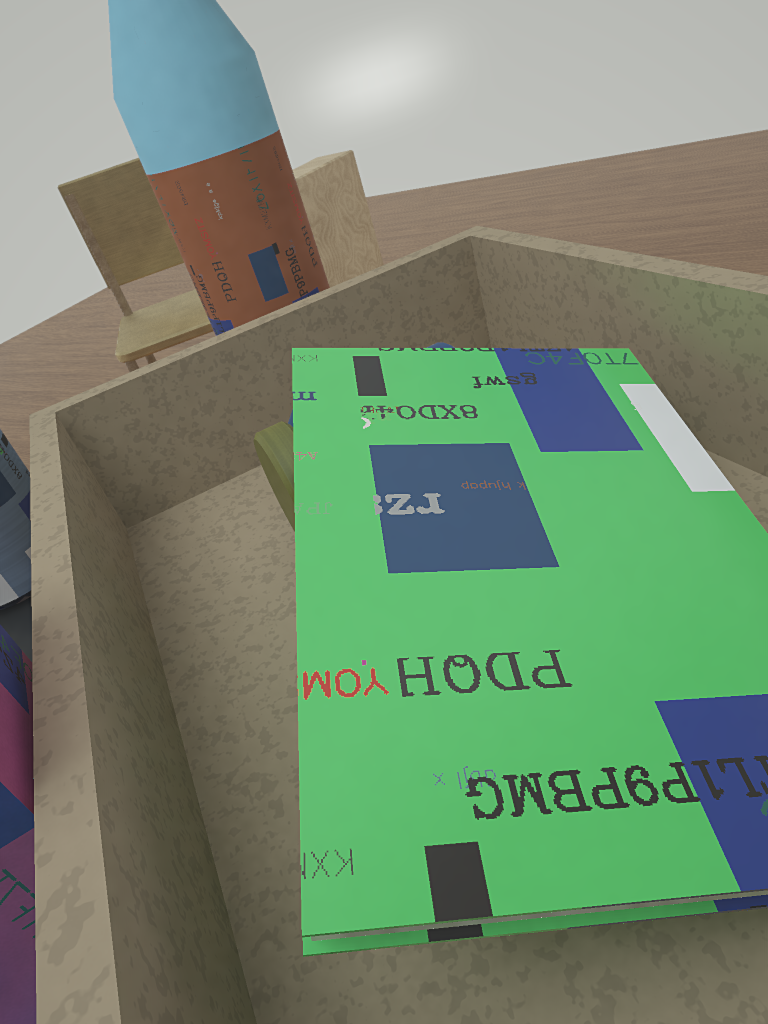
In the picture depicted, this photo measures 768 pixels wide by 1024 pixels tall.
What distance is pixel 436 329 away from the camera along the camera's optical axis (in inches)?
15.45

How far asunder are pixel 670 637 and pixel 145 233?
2.212 metres

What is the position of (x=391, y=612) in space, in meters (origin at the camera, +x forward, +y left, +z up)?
(0.164, -0.002, -0.024)

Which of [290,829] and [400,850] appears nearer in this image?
[400,850]

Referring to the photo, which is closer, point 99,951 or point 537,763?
point 99,951

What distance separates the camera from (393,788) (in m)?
0.132

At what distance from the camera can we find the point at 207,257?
1.209 feet

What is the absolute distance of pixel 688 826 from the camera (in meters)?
0.130

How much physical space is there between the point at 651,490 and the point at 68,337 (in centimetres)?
445.7

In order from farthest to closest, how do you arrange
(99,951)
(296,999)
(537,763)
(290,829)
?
(290,829) → (296,999) → (537,763) → (99,951)

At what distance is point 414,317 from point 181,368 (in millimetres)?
131

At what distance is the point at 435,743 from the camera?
0.139 m

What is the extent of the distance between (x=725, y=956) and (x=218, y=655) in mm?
186

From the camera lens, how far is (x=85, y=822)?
0.128m

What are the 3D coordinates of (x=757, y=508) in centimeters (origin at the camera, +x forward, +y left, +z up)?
(25.0, -13.7, 0.1)

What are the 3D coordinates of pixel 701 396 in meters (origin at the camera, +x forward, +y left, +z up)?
(0.274, -0.128, 0.046)

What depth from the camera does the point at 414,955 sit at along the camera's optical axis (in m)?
0.162

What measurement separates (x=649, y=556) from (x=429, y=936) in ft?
0.358

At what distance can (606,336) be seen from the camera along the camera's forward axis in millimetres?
310

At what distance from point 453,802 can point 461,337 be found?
1.037 ft

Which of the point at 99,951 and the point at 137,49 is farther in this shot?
the point at 137,49

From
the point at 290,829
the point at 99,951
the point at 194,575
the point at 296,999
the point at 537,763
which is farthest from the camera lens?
the point at 194,575

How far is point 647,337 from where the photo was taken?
28.6 centimetres
